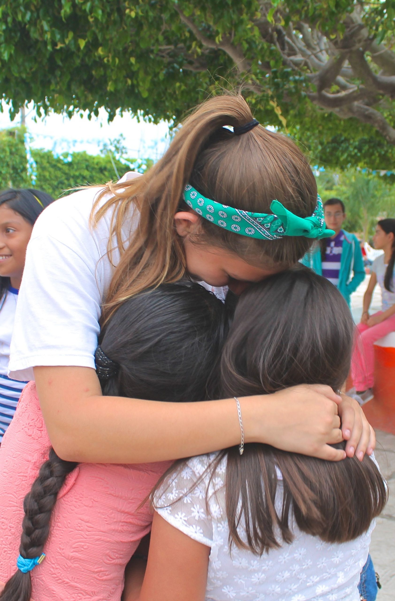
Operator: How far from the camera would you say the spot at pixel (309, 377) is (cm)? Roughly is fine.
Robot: 108 cm
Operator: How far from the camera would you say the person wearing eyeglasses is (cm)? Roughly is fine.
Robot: 378 cm
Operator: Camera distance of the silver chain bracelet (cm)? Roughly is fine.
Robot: 102 cm
